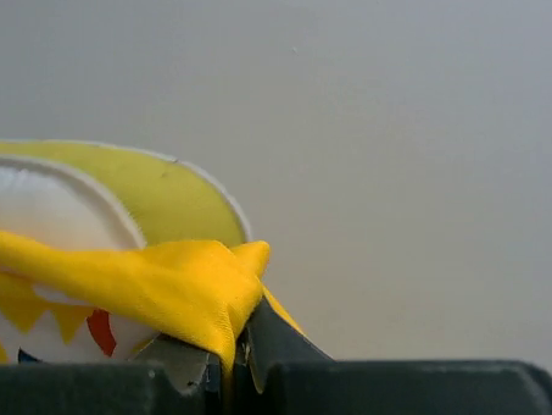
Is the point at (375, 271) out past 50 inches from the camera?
No.
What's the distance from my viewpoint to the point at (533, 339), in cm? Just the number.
59.3
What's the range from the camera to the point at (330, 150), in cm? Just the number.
64.9
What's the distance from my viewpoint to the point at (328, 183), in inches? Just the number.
25.8
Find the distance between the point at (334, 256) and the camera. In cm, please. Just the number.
66.1
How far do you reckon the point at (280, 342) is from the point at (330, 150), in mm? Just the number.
574
